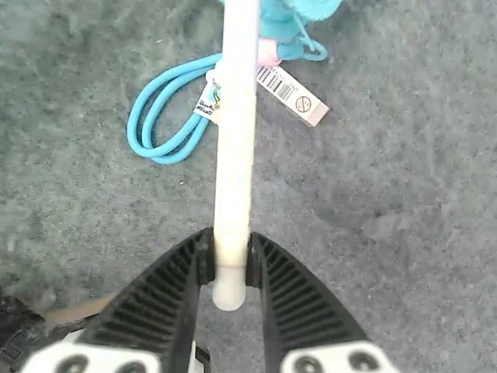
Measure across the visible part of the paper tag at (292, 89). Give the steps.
Physical span: about 1.6 cm
Opposite edges: (282, 102), (299, 83)
Span in the image = sqrt((299 - 282)^2 + (102 - 83)^2) = 25 px
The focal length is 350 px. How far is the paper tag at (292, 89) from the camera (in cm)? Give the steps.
Distance = focal length * physical span / span in the image = 350 * 1.6 / 25 = 22.4 cm
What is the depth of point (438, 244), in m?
0.269
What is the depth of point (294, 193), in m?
0.246
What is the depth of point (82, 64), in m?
0.214
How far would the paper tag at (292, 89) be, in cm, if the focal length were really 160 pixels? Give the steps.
Distance = focal length * physical span / span in the image = 160 * 1.6 / 25 = 10.2 cm
